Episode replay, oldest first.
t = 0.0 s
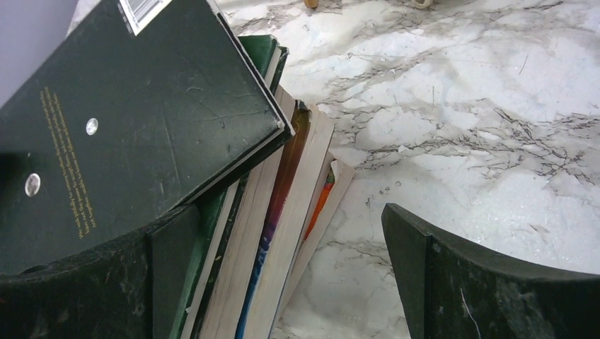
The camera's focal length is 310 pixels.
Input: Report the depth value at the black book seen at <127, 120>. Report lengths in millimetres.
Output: 167 mm
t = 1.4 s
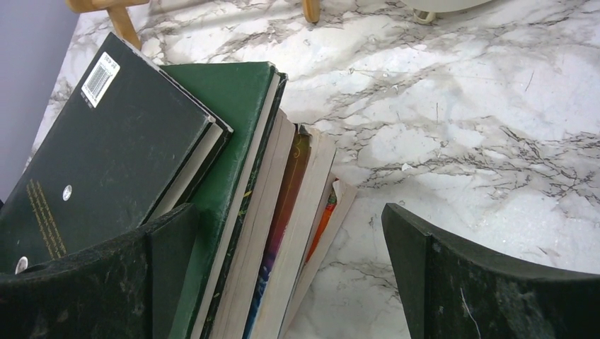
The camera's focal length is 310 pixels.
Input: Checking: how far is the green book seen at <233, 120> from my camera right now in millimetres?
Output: 157 mm
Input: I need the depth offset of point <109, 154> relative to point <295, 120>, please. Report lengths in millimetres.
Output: -205 mm
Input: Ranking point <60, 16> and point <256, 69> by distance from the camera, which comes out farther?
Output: point <60, 16>
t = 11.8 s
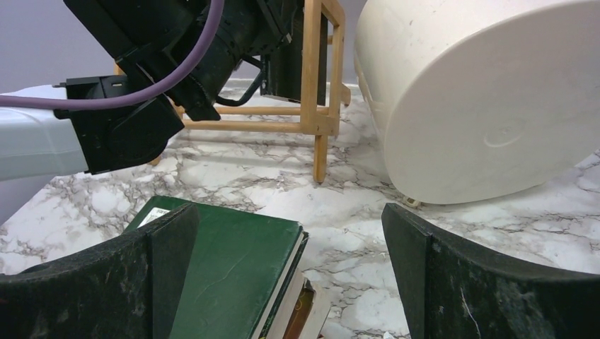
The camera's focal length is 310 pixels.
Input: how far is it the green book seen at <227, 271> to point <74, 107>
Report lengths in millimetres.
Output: 160 mm
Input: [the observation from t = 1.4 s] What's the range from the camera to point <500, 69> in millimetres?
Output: 297 mm
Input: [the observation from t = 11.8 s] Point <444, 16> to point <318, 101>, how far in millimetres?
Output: 211 mm
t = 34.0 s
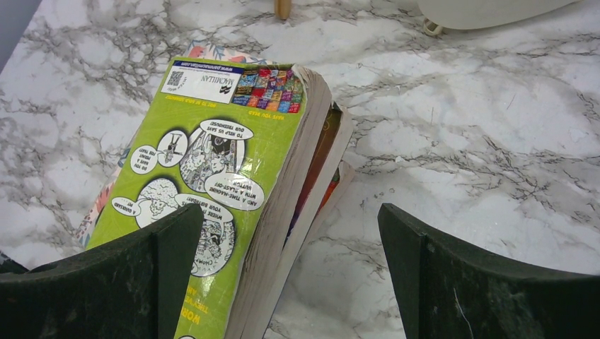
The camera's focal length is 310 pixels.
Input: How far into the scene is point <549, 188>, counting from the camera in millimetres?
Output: 307 mm
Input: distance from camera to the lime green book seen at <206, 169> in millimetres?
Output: 193 mm
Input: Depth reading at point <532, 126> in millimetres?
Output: 324 mm
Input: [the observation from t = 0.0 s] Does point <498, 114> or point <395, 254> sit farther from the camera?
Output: point <498, 114>
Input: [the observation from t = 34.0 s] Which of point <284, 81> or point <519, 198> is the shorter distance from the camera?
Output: point <284, 81>
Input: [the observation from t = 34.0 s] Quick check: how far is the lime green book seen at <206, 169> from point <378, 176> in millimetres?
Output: 217 mm
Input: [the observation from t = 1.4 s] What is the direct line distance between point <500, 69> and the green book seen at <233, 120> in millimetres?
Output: 278 mm
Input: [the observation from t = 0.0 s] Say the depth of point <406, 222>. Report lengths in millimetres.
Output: 116 mm
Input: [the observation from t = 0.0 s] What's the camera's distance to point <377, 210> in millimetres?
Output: 318 mm
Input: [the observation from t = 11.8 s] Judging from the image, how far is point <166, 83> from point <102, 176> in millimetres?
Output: 509 mm
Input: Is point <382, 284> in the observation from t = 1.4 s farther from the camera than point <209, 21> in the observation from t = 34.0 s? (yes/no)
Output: no
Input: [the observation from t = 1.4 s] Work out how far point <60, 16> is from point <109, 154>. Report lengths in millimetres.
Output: 718 mm
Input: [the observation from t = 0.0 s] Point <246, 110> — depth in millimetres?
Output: 136 mm
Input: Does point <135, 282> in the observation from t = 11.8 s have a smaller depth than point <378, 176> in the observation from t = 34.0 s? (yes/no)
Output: yes
